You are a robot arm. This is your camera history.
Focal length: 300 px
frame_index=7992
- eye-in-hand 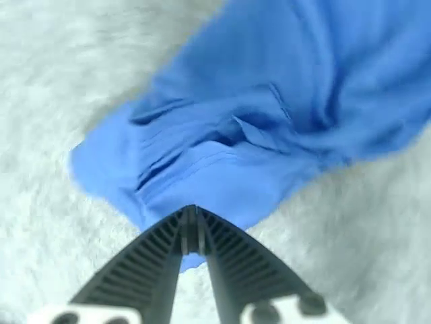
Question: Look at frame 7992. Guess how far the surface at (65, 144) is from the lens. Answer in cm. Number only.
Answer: 23.5

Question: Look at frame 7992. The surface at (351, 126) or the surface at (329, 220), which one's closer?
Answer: surface at (351, 126)

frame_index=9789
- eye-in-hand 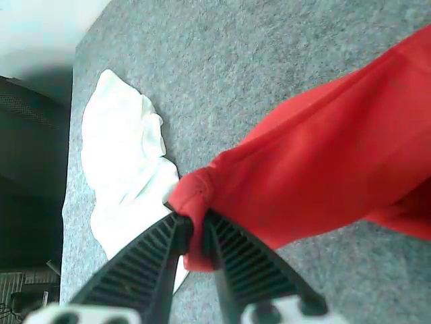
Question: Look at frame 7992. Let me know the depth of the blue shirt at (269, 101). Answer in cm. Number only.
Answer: 20.3

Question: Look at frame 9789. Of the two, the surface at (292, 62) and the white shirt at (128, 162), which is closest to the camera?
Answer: surface at (292, 62)

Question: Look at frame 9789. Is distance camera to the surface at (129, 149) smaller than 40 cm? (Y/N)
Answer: Y

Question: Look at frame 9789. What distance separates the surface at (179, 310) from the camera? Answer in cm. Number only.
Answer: 25.7

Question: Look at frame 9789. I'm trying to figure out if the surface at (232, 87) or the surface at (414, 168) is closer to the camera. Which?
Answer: surface at (414, 168)

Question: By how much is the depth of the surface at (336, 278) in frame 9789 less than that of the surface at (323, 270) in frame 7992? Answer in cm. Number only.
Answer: 6.4

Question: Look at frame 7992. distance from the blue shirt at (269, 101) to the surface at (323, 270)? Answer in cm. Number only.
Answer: 13.9

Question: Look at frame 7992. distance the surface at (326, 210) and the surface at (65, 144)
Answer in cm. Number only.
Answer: 20.6

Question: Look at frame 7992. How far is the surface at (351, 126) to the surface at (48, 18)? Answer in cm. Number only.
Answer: 21.5

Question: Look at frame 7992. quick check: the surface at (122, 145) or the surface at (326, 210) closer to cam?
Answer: surface at (122, 145)

